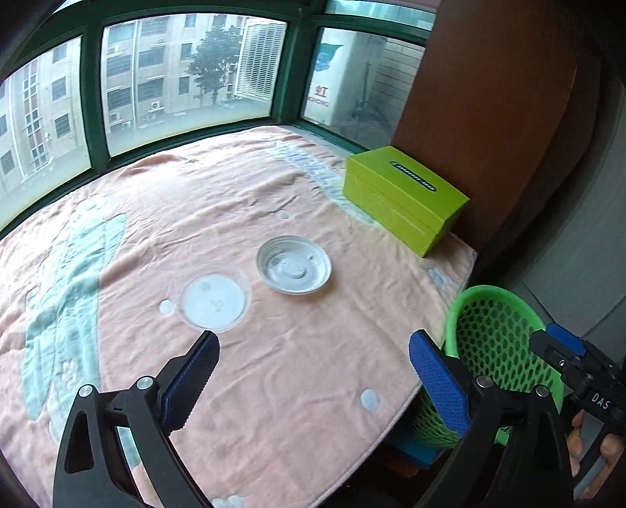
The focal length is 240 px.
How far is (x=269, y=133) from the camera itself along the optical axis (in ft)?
2.101

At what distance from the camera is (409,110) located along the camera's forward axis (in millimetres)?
392

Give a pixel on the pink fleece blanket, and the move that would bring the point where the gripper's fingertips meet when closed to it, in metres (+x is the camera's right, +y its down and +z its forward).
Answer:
[274,371], offset (-0.038, 0.071, 0.094)

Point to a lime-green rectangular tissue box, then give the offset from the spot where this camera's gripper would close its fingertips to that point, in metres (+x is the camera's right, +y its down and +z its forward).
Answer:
(402, 195), offset (0.144, -0.148, 0.222)

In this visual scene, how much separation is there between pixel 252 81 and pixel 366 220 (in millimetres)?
603

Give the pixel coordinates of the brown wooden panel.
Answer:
[488, 98]

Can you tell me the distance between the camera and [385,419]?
205mm

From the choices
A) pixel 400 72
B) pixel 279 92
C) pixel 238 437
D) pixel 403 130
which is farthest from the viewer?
pixel 400 72

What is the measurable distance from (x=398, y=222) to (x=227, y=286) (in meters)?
0.290

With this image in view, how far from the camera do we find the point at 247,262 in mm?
311

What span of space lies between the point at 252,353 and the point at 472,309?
1.138 ft

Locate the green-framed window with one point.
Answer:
(90,98)

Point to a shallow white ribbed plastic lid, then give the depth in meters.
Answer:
[294, 265], 0.313 meters

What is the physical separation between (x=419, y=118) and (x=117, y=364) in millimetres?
628

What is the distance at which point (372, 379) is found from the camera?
23.4 cm

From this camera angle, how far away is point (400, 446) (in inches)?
13.35

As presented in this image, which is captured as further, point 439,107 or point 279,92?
point 279,92

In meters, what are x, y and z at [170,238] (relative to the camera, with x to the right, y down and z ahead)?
(-0.209, -0.041, 0.310)

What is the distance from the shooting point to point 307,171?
1.683 feet

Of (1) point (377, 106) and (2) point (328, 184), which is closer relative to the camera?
(2) point (328, 184)

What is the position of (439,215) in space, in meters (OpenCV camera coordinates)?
(0.193, -0.078, 0.323)

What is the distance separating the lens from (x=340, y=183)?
0.495 metres
